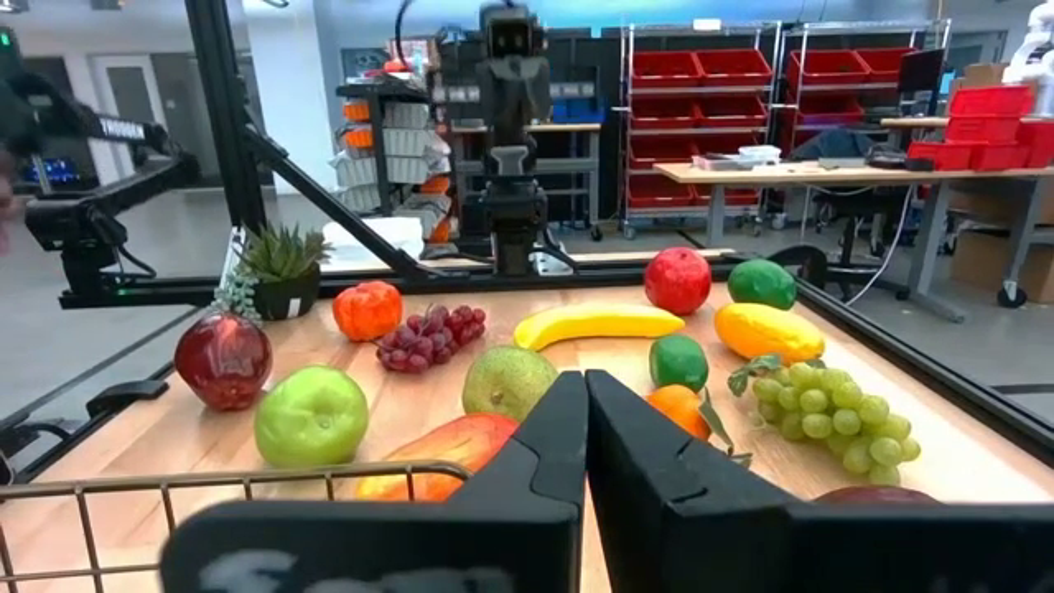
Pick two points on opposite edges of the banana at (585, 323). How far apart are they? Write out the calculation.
Real size ≈ 17.2 cm
Opposite edges: (515, 332), (670, 314)
Size in the image = √((670 − 515)² + (332 − 314)²) = 156 px
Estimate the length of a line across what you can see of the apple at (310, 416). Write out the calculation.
Real size ≈ 7.3 cm
Opposite edges: (256, 416), (368, 416)
Size in the image = 368 − 256 = 112 px
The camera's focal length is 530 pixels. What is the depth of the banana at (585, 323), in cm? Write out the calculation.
Depth = focal length × real size / size in the image = 530 × 17.2 / 156 = 58.4 cm
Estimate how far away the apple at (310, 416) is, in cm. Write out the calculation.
Depth = focal length × real size / size in the image = 530 × 7.3 / 112 = 34.5 cm
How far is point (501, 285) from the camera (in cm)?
75.6
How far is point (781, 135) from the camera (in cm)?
438.2
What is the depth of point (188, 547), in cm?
3.5
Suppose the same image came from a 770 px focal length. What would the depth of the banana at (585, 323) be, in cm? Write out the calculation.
Depth = focal length × real size / size in the image = 770 × 17.2 / 156 = 84.9 cm
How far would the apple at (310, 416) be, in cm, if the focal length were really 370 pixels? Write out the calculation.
Depth = focal length × real size / size in the image = 370 × 7.3 / 112 = 24.1 cm
